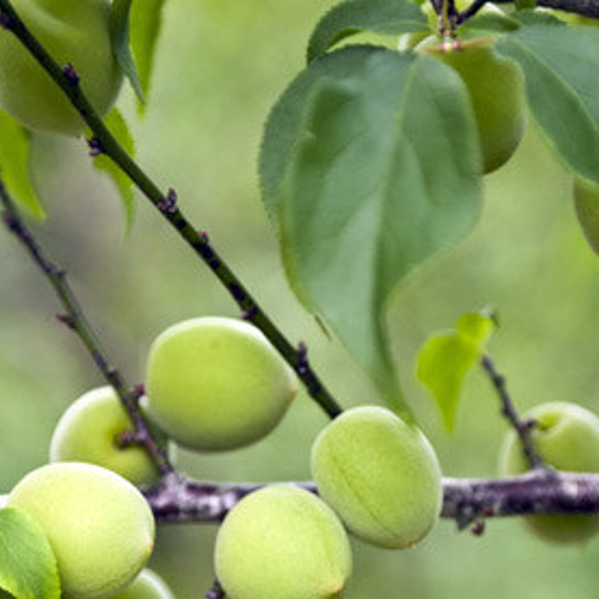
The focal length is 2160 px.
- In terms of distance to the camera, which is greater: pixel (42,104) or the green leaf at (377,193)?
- pixel (42,104)
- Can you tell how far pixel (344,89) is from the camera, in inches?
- The camera is 16.7 in from pixel (344,89).
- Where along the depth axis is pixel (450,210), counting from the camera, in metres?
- The camera is 0.405 m from pixel (450,210).
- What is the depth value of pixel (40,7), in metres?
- Its depth is about 0.567 m.
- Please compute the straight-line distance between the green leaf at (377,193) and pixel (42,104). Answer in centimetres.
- Roughly 20.0 cm in a straight line.
